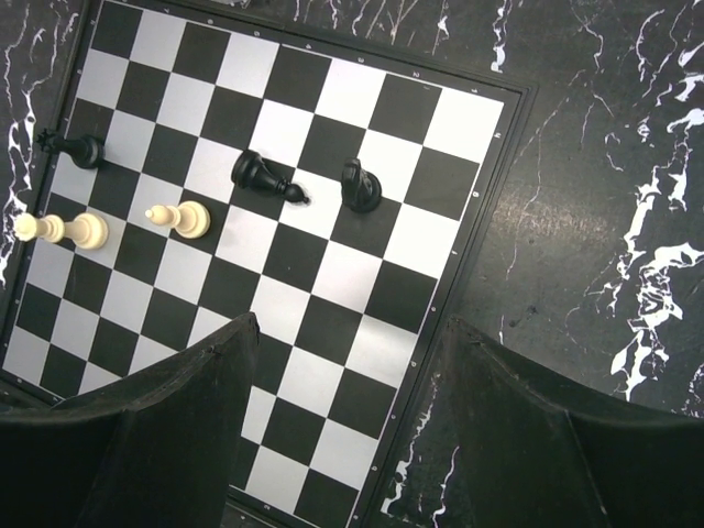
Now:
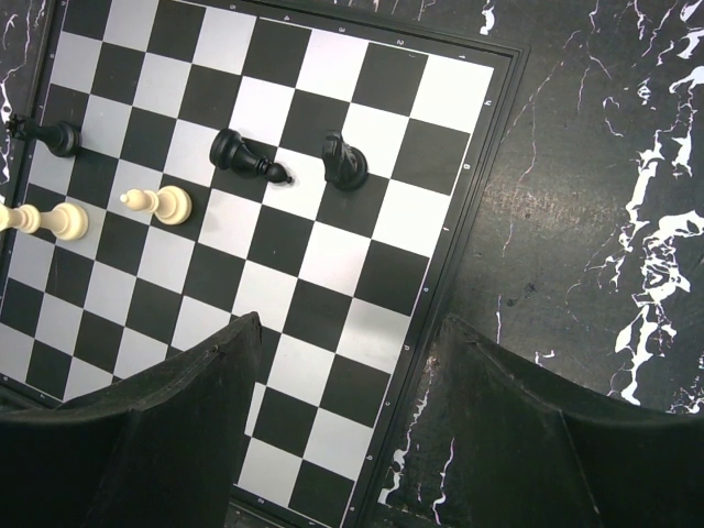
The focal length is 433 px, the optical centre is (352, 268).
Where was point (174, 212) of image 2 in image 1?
[193, 227]
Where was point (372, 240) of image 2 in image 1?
[383, 260]
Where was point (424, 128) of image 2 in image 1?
[436, 156]
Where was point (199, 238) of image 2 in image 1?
[216, 251]
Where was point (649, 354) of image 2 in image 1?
[643, 377]
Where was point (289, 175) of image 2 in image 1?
[306, 195]
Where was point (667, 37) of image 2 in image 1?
[665, 80]
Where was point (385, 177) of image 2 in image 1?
[398, 201]
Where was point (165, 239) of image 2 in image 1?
[183, 251]
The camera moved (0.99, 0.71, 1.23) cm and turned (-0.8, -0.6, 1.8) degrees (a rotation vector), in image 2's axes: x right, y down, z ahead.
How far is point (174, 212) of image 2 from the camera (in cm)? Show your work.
In image 1: (193, 227)
Lens distortion: small
Without the rotation = (193, 227) rotated by (0.8, 0.6, -1.8) degrees = (197, 226)
Shift in x = 197 - 174 = 23 px
Pixels from centre = 197 - 352 = -155 px
Depth = (focal length · move right - pixels from centre · move ahead) / shift = (433 · 0.99 - (-155) · 1.23) / 23 = (428.67 - (-190.65)) / 23 = 619.32 / 23 = 26.9 cm
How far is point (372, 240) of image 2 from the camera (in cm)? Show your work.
In image 1: (383, 260)
Lens distortion: small
Without the rotation = (383, 260) rotated by (0.8, 0.6, -1.8) degrees = (387, 253)
Shift in x = 387 - 372 = 15 px
Pixels from centre = 387 - 352 = 35 px
Depth = (focal length · move right - pixels from centre · move ahead) / shift = (433 · 0.99 - 35 · 1.23) / 15 = (428.67 - 43.05) / 15 = 385.62 / 15 = 25.7 cm
